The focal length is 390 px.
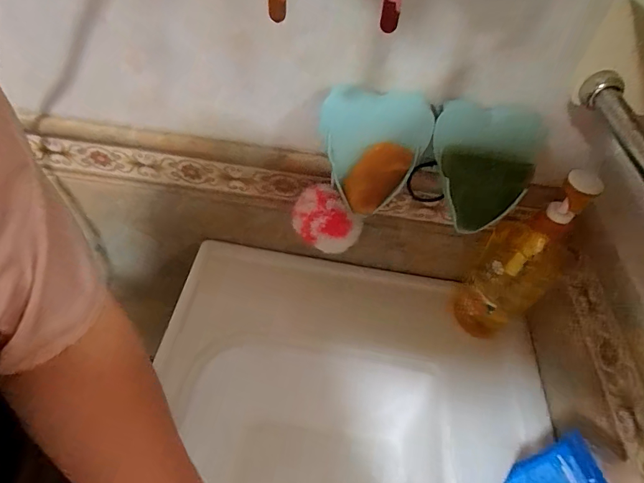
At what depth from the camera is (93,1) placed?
36.6 cm

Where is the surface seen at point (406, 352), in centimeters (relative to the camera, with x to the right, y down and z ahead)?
(12.1, 16.1, 56.0)

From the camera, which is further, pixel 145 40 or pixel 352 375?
pixel 352 375

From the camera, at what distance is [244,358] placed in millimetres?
585

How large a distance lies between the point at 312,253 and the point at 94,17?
0.375m

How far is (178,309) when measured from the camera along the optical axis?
22.84 inches

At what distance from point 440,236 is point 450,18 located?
27.9 centimetres

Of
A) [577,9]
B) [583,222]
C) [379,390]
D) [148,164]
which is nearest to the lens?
[577,9]

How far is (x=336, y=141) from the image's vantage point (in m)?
0.441

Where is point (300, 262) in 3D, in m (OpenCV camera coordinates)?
(-0.033, 0.032, 0.582)

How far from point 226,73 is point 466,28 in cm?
25.6

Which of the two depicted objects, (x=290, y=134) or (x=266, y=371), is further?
(x=266, y=371)

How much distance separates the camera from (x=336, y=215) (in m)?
0.428

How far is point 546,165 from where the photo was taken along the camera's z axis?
452 mm

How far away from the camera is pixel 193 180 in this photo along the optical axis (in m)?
0.510

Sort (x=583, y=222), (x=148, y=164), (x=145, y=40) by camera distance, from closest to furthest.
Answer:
(x=583, y=222)
(x=145, y=40)
(x=148, y=164)

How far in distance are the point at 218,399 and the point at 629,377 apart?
0.495 m

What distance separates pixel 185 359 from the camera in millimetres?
576

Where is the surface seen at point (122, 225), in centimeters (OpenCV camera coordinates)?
(-30.5, -2.4, 59.4)

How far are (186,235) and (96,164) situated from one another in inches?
5.95

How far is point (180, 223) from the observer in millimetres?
570

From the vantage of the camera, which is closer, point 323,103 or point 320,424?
point 323,103

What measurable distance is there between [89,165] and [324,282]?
357 millimetres
